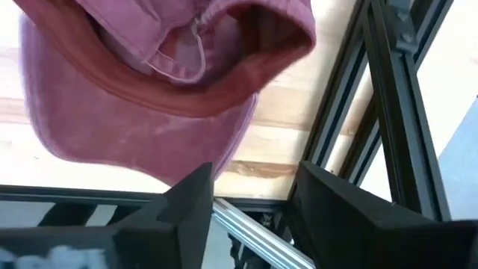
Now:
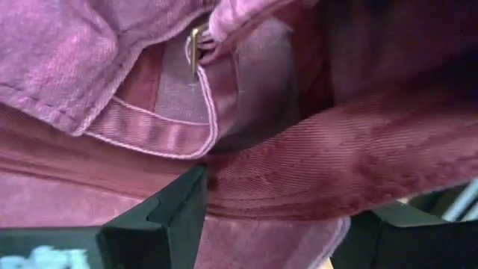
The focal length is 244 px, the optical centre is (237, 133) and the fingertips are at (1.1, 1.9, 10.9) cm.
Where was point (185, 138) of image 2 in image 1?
[188, 72]
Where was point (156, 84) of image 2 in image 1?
[175, 46]
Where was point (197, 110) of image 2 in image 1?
[194, 60]
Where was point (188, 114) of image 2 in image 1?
[188, 60]
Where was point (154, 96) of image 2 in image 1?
[175, 52]
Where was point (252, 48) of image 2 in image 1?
[221, 30]
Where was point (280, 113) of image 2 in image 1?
[234, 61]
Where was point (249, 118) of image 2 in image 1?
[219, 63]
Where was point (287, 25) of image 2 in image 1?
[236, 19]
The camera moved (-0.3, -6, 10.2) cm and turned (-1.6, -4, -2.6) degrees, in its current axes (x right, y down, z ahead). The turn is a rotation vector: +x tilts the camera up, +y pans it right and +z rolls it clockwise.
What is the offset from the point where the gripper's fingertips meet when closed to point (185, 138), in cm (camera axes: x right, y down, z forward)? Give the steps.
In image 1: (188, 72)
Lens distortion: small
With the camera's turn undone = (188, 72) rotated by (1.6, 4, 2.6) degrees = (208, 64)
Disparity in y = 64 - 138 = -74 px
Pixels from centre = 64 - 133 = -69 px
Depth = (focal length × move down - pixels from centre × move ahead) / disparity = (244 × (-6) - (-69) × 10.2) / (-74) = (-1464 - (-703.8)) / (-74) = -760.2 / (-74) = 10.3 cm
Right of the camera = (x - centre x) × depth / focal length = (185 - 237) × 10.3 / 244 = -2.2 cm
Down from the camera = (y - centre y) × depth / focal length = (138 - 133) × 10.3 / 244 = 0.2 cm
From the fingertips = (right, down, depth) - fingertips = (-2.2, 0.2, 10.3) - (1.1, 1.9, 10.9) = (-3.3, -1.7, -0.6) cm
Between the fingers? maybe
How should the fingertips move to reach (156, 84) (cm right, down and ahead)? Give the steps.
In image 1: (175, 46)
Lens distortion: small
With the camera's turn undone = (175, 46) rotated by (1.6, 4, 2.6) degrees = (196, 37)
Disparity in y = 37 - 84 = -47 px
Pixels from centre = 37 - 133 = -96 px
Depth = (focal length × move down - pixels from centre × move ahead) / disparity = (244 × (-6) - (-96) × 10.2) / (-47) = (-1464 - (-979.2)) / (-47) = -484.8 / (-47) = 10.3 cm
Right of the camera = (x - centre x) × depth / focal length = (156 - 237) × 10.3 / 244 = -3.4 cm
Down from the camera = (y - centre y) × depth / focal length = (84 - 133) × 10.3 / 244 = -2.1 cm
From the fingertips = (right, down, depth) - fingertips = (-3.4, -2.1, 10.3) - (1.1, 1.9, 10.9) = (-4.5, -4.0, -0.6) cm
Between the fingers? no
